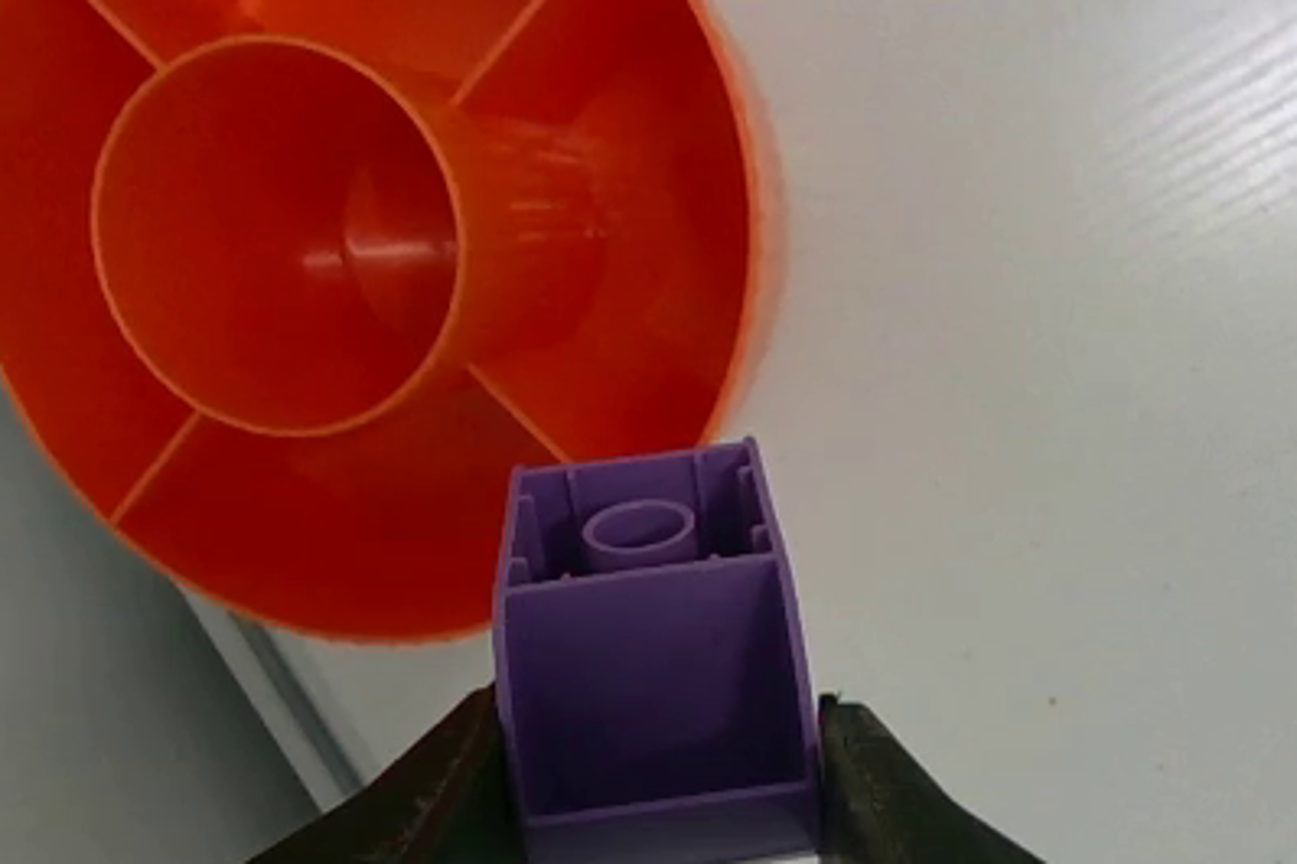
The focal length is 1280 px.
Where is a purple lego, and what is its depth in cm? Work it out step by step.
Position in the image: (650, 663)
Endpoints: (499, 685), (800, 645)
Span in the image = sqrt((800 - 499)^2 + (685 - 645)^2) = 304 px
Actual span ≈ 3.2 cm
Depth = focal length * actual span / span in the image = 1280 * 3.2 / 304 = 13.5 cm
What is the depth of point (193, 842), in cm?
38.5
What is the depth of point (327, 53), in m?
0.191
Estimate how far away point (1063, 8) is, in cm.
28.4
